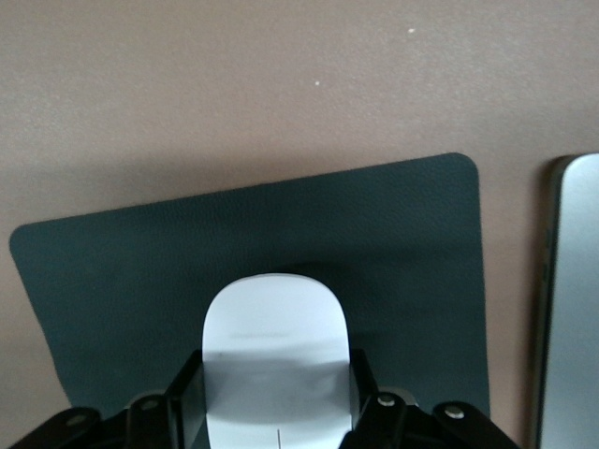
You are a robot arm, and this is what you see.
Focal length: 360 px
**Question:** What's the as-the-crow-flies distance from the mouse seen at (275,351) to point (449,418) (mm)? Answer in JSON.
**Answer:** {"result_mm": 69}

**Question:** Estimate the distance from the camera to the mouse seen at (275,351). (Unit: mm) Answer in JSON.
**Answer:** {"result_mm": 146}

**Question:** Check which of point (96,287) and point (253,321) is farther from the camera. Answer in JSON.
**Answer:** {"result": "point (96,287)"}

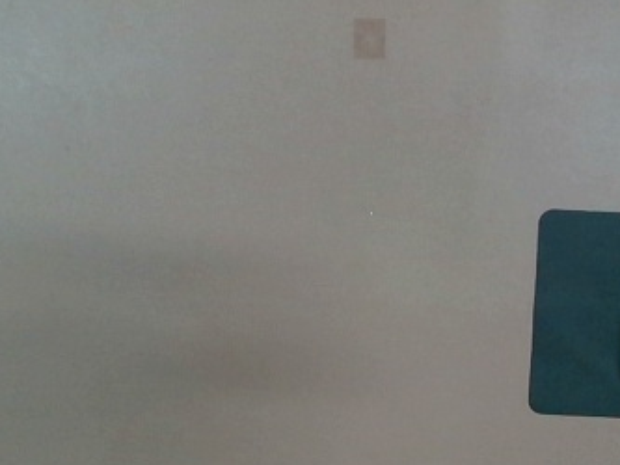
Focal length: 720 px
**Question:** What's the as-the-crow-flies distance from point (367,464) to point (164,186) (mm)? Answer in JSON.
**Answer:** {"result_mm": 274}

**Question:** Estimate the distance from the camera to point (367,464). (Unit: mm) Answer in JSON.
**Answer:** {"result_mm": 582}

